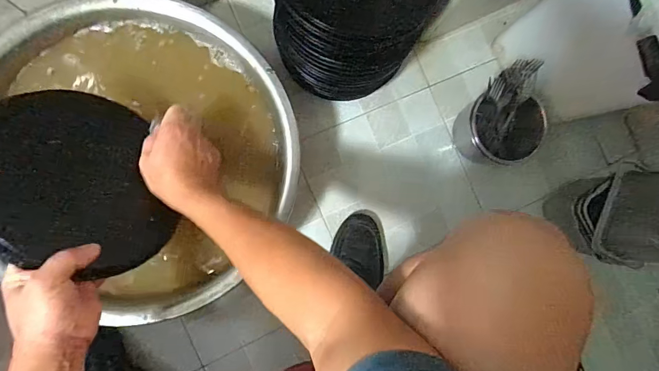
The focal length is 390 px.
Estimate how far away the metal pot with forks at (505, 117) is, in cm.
72.9
